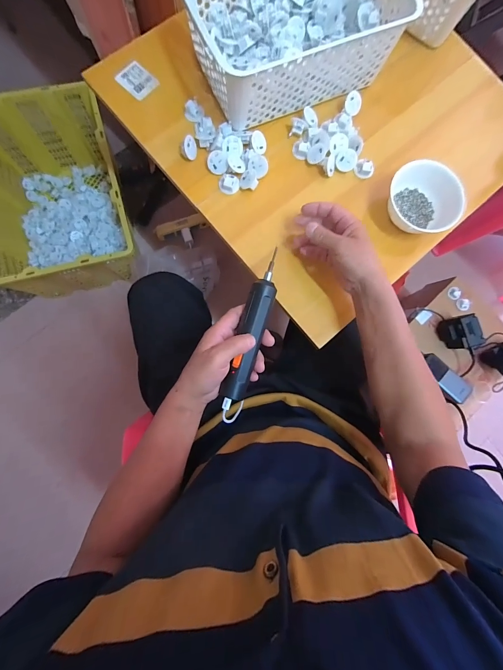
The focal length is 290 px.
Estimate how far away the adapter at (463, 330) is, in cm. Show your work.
Edge pixels: (435, 332), (483, 332)
True size across the view ≈ 11.7 cm
Size in the image = 483 - 435 = 48 px
Depth = focal length × true size / size in the image = 290 × 11.7 / 48 = 70.7 cm
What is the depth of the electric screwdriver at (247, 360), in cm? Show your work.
Edge pixels: (276, 247), (224, 422)
True size across the view ≈ 24.8 cm
Size in the image = √((276 - 224)² + (422 - 247)²) = 183 px
Depth = focal length × true size / size in the image = 290 × 24.8 / 183 = 39.3 cm
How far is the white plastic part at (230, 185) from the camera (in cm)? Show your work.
Edge pixels: (229, 174), (229, 195)
True size across the view ≈ 3.4 cm
Size in the image = 195 - 174 = 21 px
Depth = focal length × true size / size in the image = 290 × 3.4 / 21 = 47.0 cm
